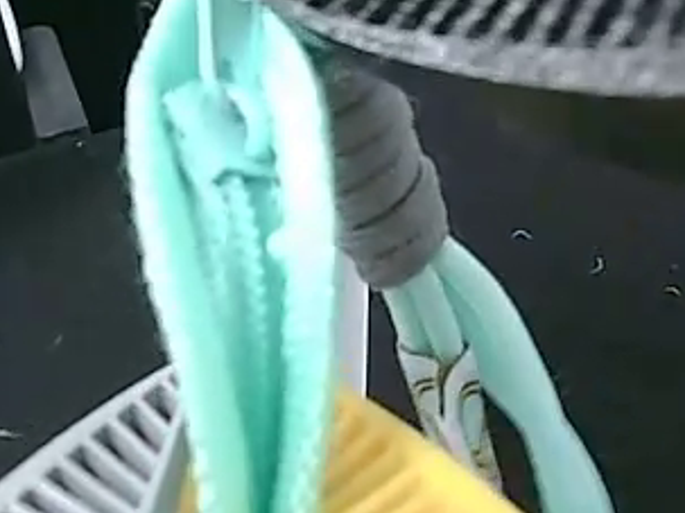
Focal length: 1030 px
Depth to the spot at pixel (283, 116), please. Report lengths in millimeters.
111

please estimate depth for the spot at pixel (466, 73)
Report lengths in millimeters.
87

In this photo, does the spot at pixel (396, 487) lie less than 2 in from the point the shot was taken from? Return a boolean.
false

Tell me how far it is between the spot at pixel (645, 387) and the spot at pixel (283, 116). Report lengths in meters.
0.244

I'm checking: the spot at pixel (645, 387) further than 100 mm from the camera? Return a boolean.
true

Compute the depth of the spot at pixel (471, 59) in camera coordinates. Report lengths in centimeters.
8.7

